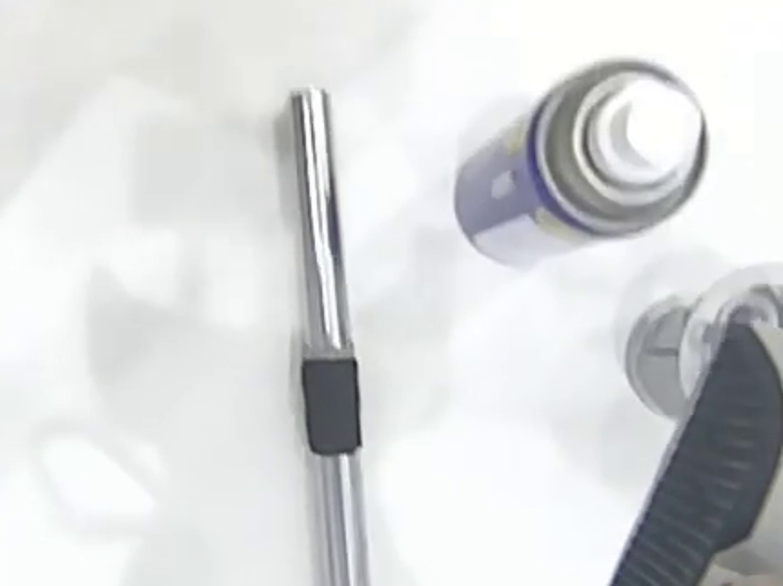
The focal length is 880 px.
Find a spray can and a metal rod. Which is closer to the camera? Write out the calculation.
Spray can: pixel (578, 157), depth ≈ 21.5 cm
Metal rod: pixel (335, 415), depth ≈ 29.5 cm
Depths: 21.5 < 29.5
Answer: spray can
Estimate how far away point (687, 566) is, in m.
0.089
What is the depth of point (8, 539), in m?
0.306
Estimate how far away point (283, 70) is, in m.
0.313
